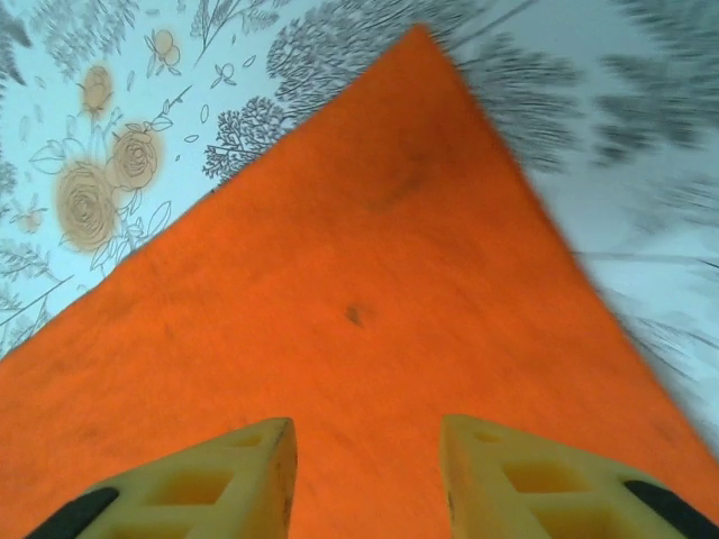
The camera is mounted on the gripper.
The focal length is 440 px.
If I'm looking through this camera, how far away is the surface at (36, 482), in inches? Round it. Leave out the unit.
10
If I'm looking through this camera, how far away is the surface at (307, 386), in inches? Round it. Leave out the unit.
7
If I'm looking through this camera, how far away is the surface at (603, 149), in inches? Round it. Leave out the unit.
5
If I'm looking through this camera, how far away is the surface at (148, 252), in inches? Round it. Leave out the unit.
8
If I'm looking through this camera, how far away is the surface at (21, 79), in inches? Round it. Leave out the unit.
9
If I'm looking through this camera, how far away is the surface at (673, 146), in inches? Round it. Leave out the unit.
5
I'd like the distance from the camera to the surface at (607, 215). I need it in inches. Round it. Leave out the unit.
5
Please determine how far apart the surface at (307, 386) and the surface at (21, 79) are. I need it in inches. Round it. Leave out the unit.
8
